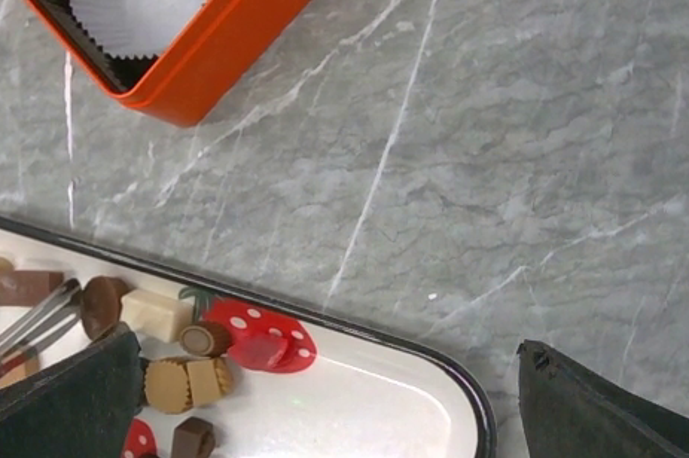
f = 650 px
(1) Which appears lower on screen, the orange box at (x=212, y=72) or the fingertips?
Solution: the fingertips
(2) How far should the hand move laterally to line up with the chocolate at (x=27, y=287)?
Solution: left 17.7 cm
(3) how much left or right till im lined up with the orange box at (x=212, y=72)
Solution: left 6.4 cm
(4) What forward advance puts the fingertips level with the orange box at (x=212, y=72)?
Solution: 20.5 cm
